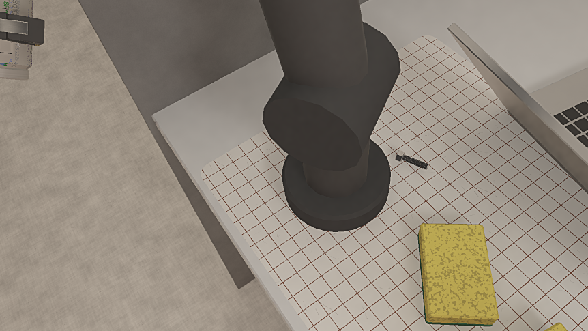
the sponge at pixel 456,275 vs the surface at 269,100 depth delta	6 centimetres
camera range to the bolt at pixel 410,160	56 centimetres
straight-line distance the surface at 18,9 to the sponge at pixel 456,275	62 centimetres
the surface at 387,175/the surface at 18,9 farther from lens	the surface at 18,9
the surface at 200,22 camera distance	59 centimetres
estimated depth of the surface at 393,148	58 centimetres
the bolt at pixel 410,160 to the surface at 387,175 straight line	6 centimetres
